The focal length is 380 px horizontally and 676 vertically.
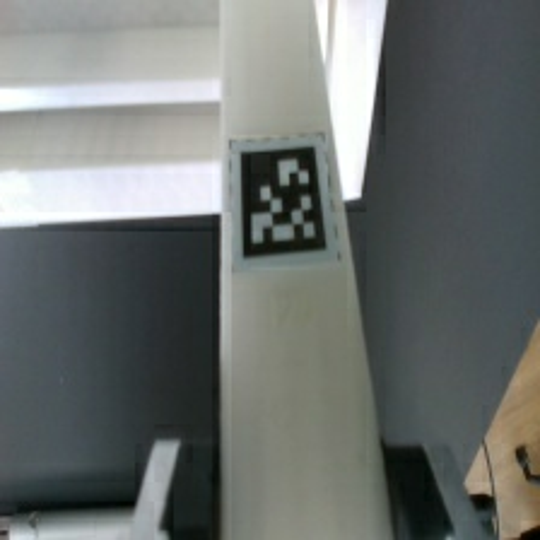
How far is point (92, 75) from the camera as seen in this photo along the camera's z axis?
0.560ft

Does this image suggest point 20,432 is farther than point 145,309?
Yes

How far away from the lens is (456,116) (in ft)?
0.731

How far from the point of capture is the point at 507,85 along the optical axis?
8.47 inches

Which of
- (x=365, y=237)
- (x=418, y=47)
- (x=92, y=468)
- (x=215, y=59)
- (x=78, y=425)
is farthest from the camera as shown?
(x=92, y=468)

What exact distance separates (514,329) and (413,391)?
87 millimetres

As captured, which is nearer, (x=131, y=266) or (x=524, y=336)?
(x=131, y=266)

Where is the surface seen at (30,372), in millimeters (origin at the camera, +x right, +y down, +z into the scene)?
(-200, 49, 314)

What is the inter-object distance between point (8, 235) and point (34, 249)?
16 mm

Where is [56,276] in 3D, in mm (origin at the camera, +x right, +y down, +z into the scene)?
(-151, 4, 266)

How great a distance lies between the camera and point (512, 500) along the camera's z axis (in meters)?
2.774

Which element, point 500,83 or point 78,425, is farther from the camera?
point 78,425

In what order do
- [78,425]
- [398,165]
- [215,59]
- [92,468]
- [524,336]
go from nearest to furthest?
1. [215,59]
2. [398,165]
3. [524,336]
4. [78,425]
5. [92,468]

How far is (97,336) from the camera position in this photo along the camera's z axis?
297mm

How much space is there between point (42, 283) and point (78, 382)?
7.3cm

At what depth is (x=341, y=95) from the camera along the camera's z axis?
0.178 meters

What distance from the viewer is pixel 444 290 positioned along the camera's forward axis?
0.291 meters

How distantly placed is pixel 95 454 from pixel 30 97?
0.867 feet

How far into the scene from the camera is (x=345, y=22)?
0.163 m

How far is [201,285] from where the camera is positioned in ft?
0.909

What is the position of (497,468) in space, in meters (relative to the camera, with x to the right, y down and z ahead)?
(1.500, 0.766, 2.559)

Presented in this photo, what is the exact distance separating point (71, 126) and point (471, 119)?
0.223m

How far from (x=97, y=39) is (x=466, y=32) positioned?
0.608 feet
